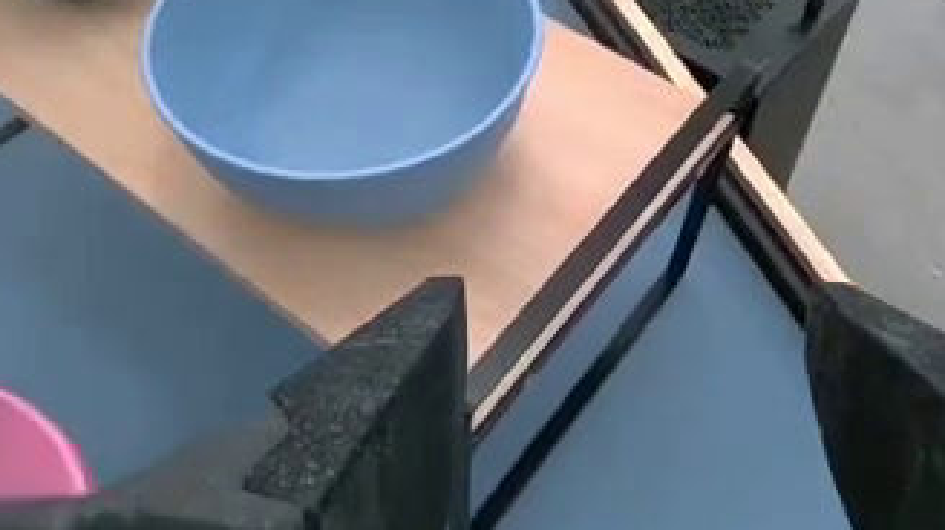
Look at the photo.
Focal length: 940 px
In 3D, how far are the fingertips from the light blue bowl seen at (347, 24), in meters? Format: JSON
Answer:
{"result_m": 0.344}
